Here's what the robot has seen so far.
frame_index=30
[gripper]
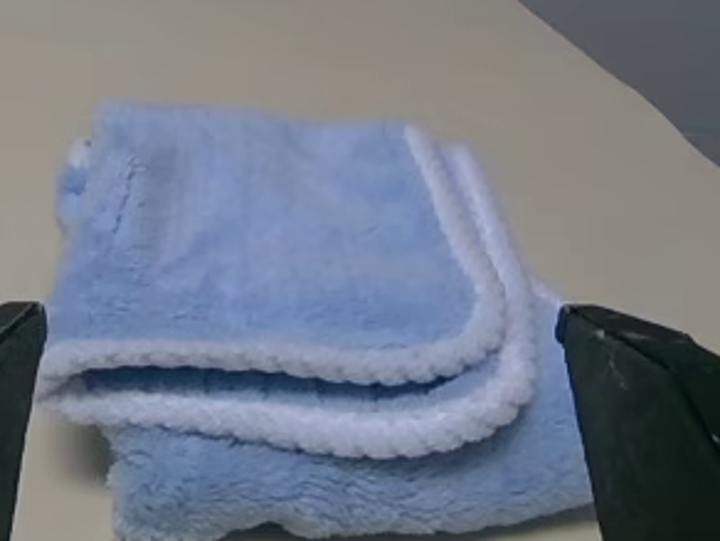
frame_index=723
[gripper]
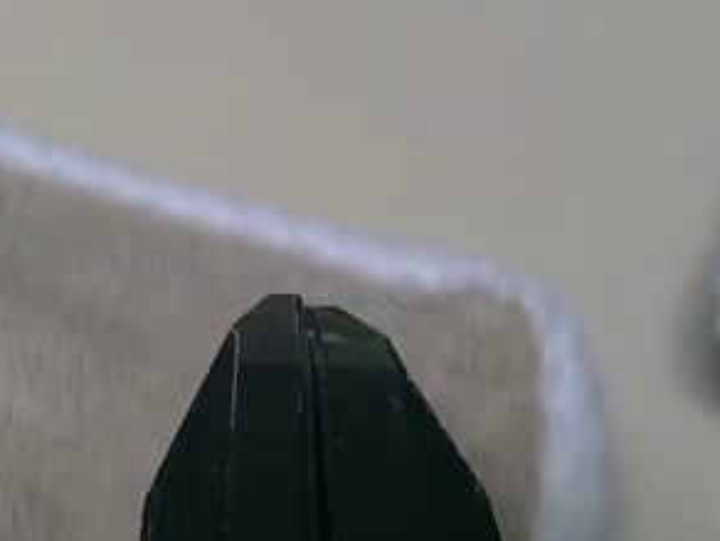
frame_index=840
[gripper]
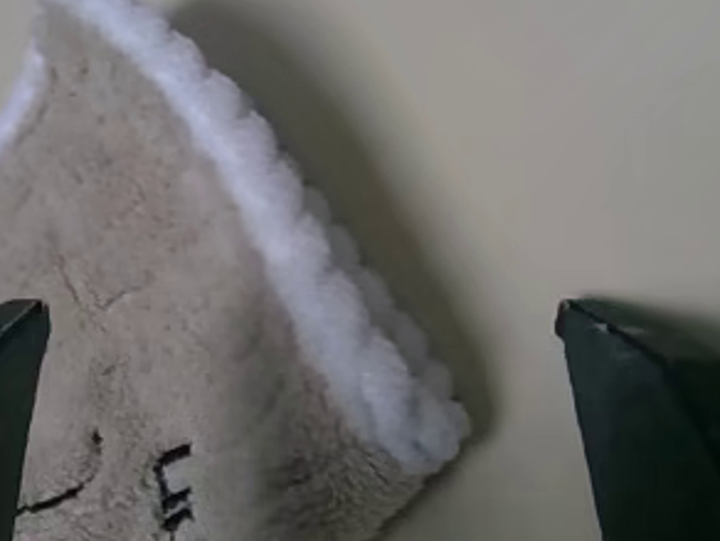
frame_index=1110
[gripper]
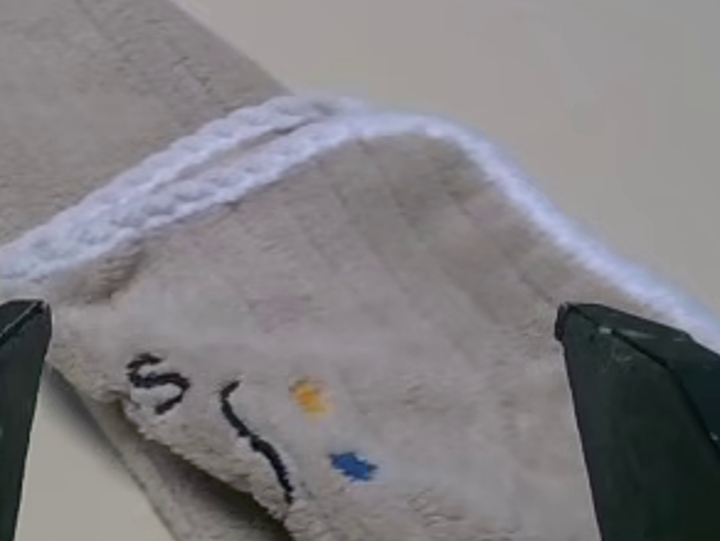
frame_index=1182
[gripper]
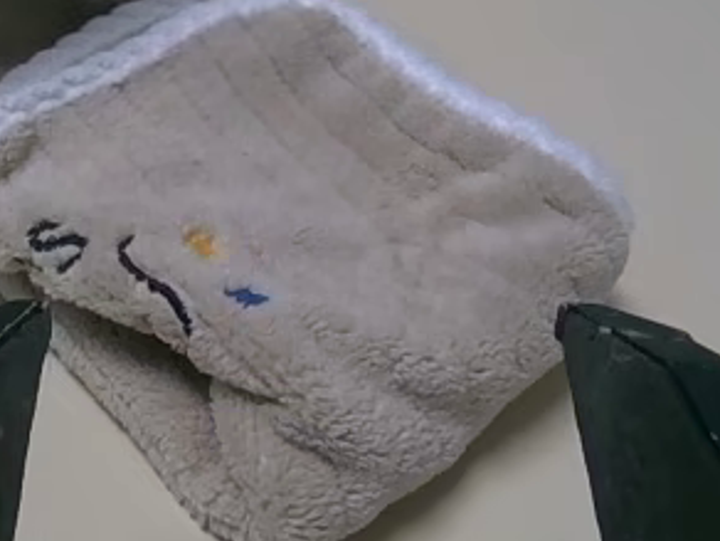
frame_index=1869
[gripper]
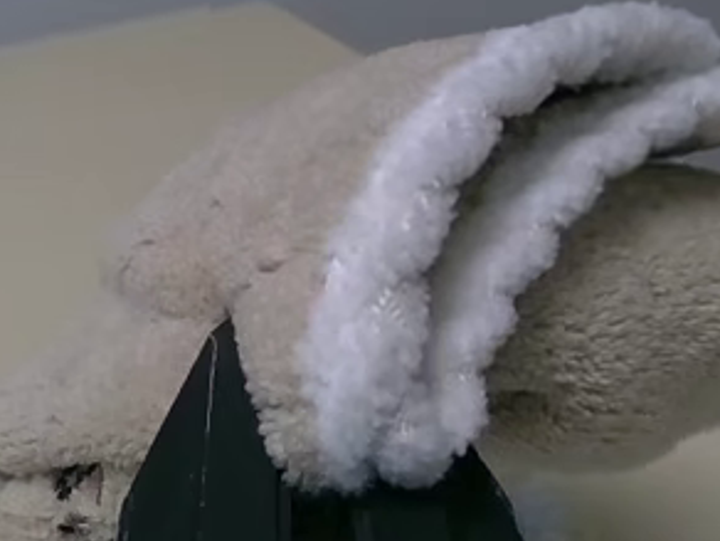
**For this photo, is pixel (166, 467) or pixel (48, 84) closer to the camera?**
Pixel (166, 467).

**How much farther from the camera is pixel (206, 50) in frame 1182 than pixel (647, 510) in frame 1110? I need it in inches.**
5.0 inches.

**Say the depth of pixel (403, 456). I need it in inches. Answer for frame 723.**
Roughly 3.8 inches.

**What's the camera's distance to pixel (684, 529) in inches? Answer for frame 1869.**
Roughly 11.6 inches.

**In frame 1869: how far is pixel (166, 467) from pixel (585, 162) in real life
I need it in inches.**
Roughly 2.2 inches.

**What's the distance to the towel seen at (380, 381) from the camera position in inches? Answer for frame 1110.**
Roughly 7.7 inches.

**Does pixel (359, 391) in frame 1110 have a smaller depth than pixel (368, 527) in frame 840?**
No.

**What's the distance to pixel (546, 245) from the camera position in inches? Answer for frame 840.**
Roughly 5.0 inches.

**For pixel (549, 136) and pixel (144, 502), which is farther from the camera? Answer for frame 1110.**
Pixel (549, 136).

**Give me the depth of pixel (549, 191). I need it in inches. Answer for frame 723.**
Roughly 8.0 inches.

